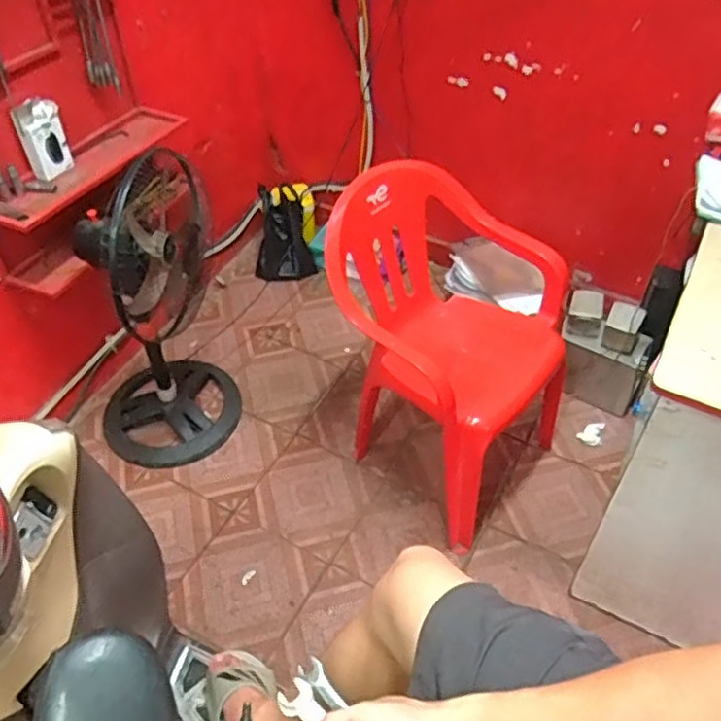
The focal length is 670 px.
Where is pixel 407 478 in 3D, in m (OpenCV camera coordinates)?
(0.129, 0.324, 1.833)

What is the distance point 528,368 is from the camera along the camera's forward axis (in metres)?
1.59

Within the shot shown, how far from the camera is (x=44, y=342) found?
190.4 cm

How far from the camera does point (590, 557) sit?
1.46 metres

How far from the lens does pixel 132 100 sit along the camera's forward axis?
1962 millimetres

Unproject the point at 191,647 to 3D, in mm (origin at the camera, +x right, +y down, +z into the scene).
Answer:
(-283, 482, 1127)

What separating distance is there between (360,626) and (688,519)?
774mm

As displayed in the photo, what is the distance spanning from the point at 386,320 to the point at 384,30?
1235 mm

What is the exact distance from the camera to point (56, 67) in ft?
5.66

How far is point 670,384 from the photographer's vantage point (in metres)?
1.06

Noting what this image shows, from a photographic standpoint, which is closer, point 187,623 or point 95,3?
point 187,623

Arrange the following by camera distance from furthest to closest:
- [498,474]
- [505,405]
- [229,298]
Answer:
[229,298] > [498,474] > [505,405]

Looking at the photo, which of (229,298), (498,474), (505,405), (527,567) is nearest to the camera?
(505,405)

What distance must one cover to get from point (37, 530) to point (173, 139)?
7.457ft

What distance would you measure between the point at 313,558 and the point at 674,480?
884 millimetres

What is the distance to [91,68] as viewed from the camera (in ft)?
5.97

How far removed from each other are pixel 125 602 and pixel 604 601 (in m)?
1.09

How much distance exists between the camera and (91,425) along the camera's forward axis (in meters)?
2.00

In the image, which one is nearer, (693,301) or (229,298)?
(693,301)

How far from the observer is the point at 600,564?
1.45 meters

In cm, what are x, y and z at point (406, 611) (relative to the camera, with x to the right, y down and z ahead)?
(4.5, 24.6, 65.6)

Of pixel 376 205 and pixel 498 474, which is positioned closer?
pixel 376 205

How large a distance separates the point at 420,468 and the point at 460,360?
405mm
